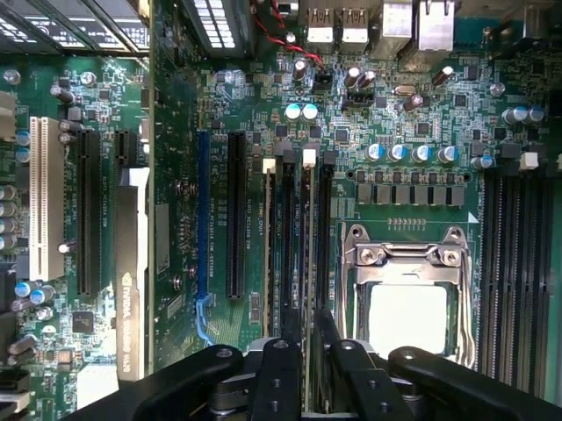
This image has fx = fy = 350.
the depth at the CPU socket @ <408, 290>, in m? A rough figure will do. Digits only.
0.19

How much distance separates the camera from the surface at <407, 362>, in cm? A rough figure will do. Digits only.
10

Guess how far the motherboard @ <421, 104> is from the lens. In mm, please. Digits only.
191

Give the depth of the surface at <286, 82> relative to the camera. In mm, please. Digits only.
192

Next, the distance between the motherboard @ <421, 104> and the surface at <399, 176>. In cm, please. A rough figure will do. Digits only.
4

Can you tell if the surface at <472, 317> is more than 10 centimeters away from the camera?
Yes

